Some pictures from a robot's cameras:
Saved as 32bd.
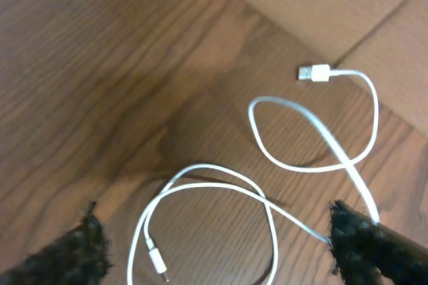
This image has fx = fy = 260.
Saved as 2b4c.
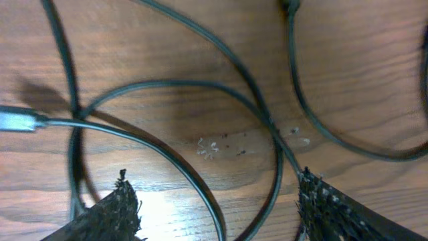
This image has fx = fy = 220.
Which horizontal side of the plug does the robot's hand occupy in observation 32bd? left
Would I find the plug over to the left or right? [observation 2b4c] left
